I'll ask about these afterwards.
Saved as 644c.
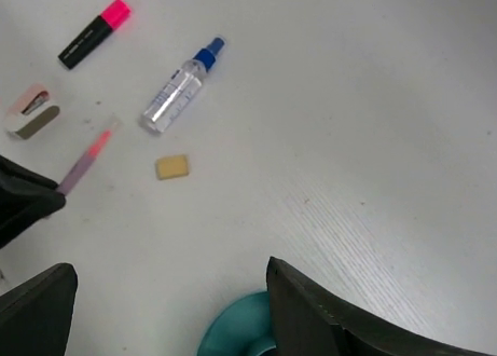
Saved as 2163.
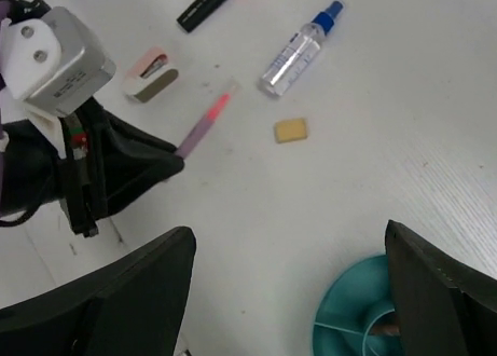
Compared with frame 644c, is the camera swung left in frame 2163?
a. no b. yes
b
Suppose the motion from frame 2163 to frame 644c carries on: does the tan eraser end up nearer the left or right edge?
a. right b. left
b
